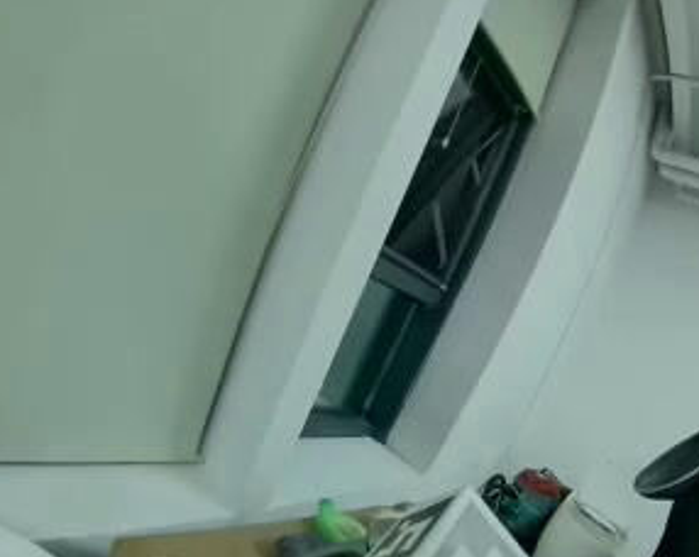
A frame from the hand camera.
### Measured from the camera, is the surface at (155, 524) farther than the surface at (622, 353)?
no

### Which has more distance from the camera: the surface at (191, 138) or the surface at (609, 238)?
the surface at (609, 238)

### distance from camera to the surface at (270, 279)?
roughly 0.774 m

